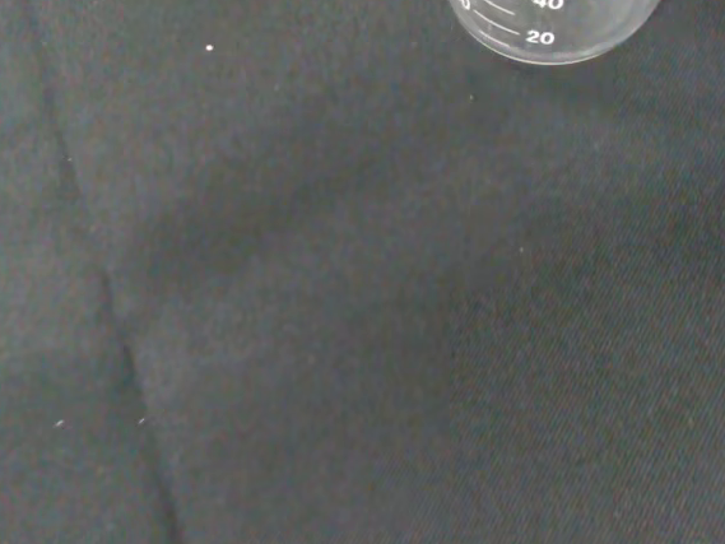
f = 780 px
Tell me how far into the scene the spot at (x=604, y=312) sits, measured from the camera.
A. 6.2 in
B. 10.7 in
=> A
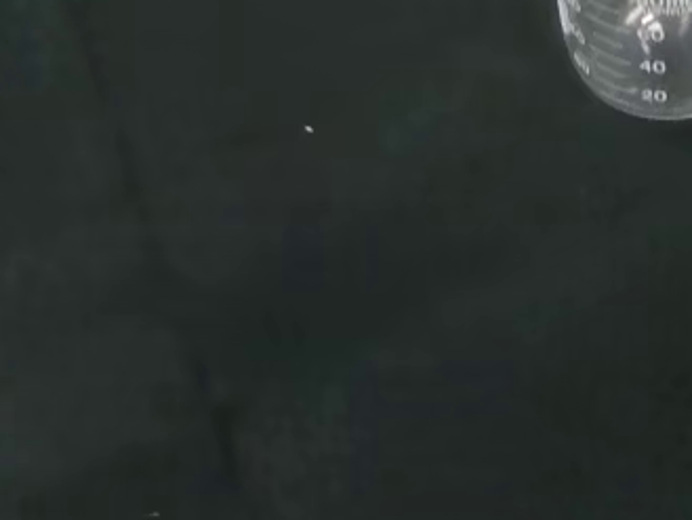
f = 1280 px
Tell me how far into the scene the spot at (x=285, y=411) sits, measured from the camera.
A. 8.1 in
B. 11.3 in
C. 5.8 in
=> B
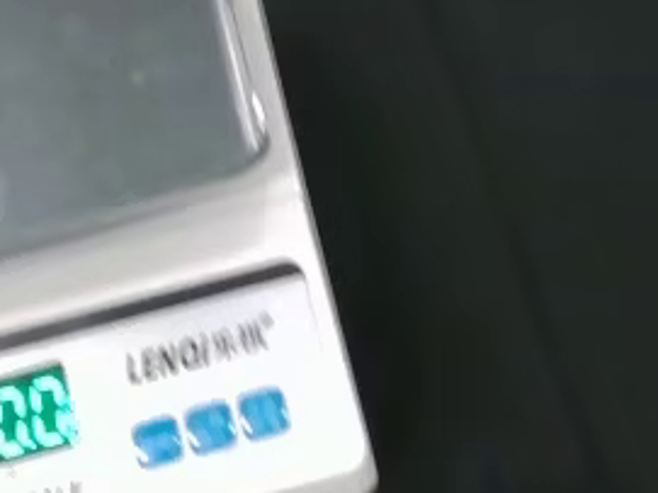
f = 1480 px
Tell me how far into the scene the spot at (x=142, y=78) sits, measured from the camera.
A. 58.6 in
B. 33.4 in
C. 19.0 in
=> C
